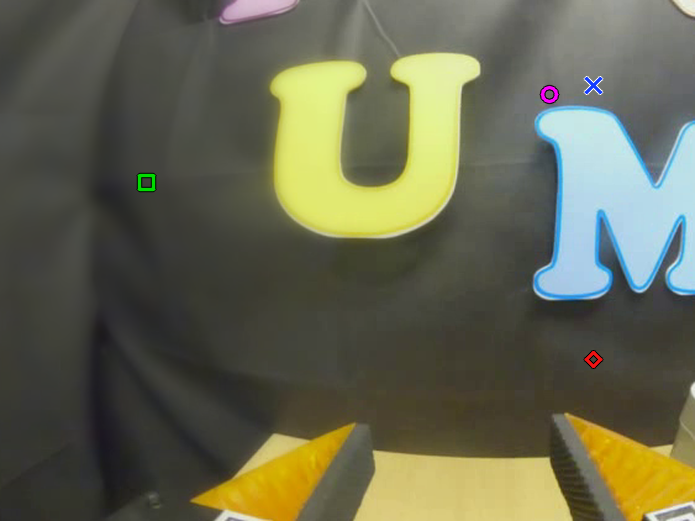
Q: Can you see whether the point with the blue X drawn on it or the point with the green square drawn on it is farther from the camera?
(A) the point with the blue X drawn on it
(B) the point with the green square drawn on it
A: B
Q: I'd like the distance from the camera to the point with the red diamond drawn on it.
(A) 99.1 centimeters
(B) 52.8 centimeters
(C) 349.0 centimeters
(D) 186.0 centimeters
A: B
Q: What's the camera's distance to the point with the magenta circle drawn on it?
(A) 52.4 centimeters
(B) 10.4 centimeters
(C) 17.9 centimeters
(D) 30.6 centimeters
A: A
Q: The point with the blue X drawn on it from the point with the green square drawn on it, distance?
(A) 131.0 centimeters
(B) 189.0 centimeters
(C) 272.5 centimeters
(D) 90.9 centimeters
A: D
